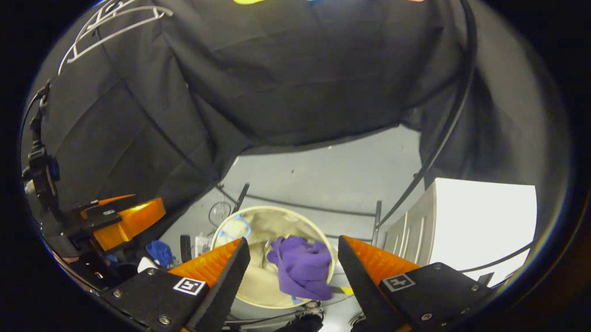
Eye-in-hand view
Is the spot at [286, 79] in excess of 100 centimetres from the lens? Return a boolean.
false
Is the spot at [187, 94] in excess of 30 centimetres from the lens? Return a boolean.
true
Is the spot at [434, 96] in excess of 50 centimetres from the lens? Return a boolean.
true
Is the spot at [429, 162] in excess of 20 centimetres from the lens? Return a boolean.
true
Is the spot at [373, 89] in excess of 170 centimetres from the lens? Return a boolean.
false
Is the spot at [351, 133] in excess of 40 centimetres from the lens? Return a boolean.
true
